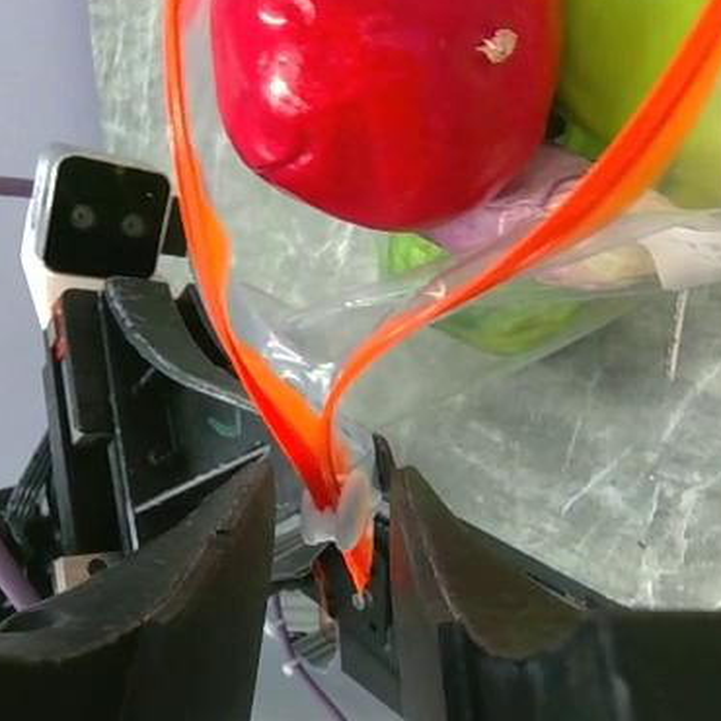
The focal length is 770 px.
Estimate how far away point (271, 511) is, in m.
0.149
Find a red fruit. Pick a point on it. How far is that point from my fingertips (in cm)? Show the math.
Where the fingertips would meet: at (328, 485), depth ~ 14.9 cm
Red fruit: at (386, 53), depth ~ 13.4 cm
Ahead = object depth - fingertip depth = 13.4 - 14.9 = -1.5 cm
Right of the fingertips ~ 1.1 cm
Down from the fingertips ~ -7.8 cm
Total distance = sqrt(ahead**2 + right**2 + down**2) = sqrt((-1.5)**2 + 1.1**2 + (-7.8)**2) = 8.0 cm
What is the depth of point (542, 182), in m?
0.170
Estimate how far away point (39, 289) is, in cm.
25.9
